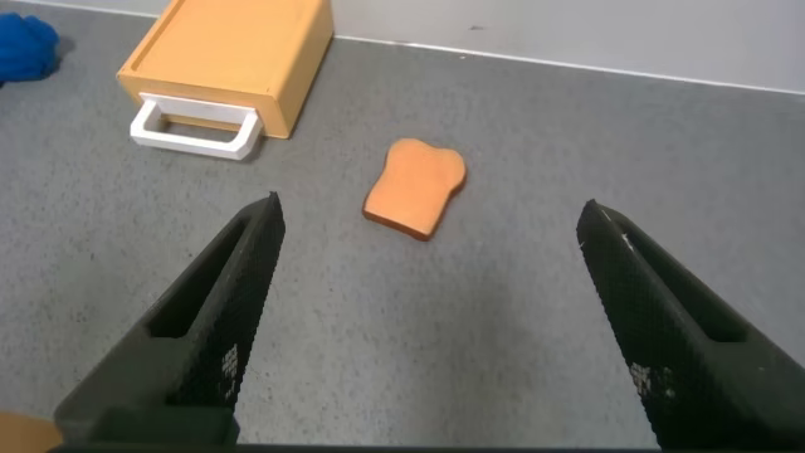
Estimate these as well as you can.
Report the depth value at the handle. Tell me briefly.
49.6 cm.

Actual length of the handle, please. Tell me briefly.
15.0 cm end to end.

